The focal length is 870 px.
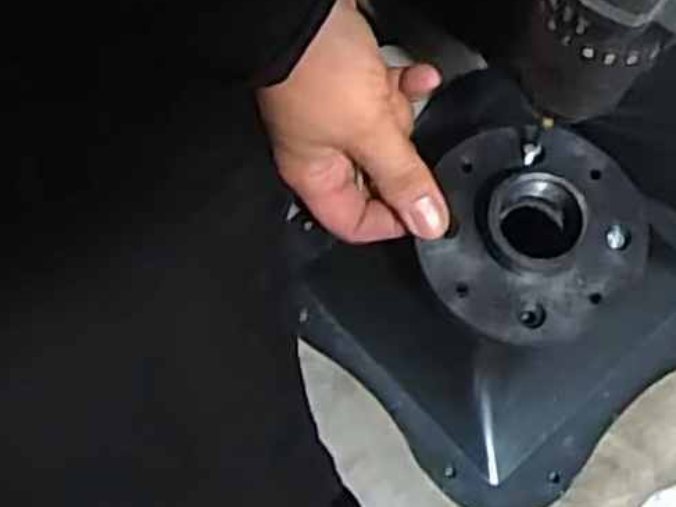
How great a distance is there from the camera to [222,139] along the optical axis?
1.083 feet

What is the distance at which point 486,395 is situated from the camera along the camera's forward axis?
405mm

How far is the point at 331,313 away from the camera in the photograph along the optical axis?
1.392 feet

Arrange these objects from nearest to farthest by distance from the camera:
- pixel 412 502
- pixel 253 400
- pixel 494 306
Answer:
pixel 253 400 < pixel 494 306 < pixel 412 502

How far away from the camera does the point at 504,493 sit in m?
0.403

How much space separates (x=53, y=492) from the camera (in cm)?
30.9

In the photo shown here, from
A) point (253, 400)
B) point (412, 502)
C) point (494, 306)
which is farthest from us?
point (412, 502)

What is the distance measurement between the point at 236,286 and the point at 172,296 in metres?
0.024

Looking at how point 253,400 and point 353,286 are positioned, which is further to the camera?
point 353,286

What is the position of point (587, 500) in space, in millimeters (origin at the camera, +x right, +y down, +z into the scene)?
(117, 116, 402)

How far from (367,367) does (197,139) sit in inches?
5.86

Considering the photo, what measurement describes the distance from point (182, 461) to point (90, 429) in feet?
0.115

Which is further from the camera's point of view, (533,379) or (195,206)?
(533,379)

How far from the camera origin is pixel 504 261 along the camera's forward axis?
0.365 m

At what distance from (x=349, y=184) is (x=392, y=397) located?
10.9cm

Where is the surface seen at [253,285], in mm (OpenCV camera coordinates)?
(-31, 12, 321)

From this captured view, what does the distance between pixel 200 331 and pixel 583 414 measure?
0.196 m

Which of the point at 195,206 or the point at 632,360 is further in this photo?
the point at 632,360

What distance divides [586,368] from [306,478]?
16.7 centimetres

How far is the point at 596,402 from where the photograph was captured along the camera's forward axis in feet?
1.350

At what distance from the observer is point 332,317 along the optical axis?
1.390 ft

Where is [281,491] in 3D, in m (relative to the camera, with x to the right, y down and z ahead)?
(-0.020, 0.084, 0.303)

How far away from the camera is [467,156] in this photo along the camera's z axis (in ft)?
1.242
